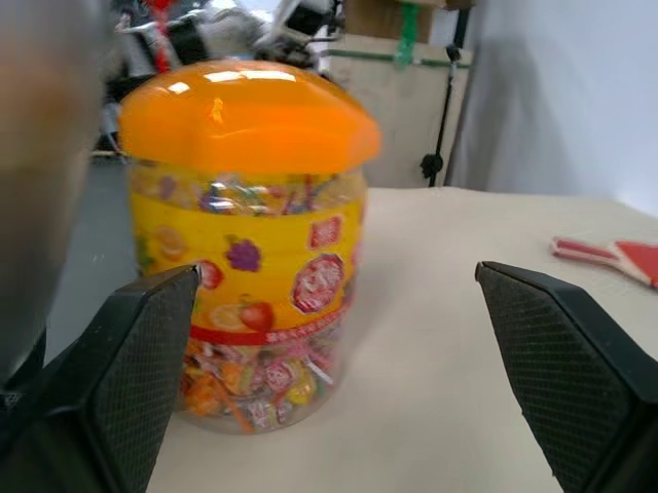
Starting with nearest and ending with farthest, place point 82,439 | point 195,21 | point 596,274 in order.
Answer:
point 82,439 → point 195,21 → point 596,274

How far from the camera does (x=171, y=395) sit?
0.08 meters

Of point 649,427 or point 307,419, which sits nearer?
point 649,427

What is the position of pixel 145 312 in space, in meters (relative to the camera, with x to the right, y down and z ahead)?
(-0.031, 0.012, 0.070)

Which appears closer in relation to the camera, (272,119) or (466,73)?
(272,119)

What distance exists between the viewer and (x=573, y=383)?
0.07 meters

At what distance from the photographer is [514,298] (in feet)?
0.28

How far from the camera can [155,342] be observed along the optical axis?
0.07 meters

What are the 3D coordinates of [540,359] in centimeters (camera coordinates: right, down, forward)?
(4.1, 2.2, 7.5)

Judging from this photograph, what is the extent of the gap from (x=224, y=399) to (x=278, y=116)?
167 mm

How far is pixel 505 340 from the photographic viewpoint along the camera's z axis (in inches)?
3.56

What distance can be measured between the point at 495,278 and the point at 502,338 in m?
0.01

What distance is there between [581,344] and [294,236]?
0.465 ft

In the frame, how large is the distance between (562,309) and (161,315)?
0.07 metres

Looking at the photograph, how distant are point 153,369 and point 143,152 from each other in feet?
0.49

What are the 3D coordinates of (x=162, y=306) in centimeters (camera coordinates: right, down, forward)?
(-3.1, 1.2, 7.7)

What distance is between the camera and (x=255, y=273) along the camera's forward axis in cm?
19.6

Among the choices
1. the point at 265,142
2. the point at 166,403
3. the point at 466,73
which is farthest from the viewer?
the point at 466,73

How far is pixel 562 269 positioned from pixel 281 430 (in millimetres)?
413

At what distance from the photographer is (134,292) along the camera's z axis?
0.07 metres

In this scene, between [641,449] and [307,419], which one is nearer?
[641,449]

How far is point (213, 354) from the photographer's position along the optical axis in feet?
0.73

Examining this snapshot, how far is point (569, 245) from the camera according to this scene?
0.53 meters
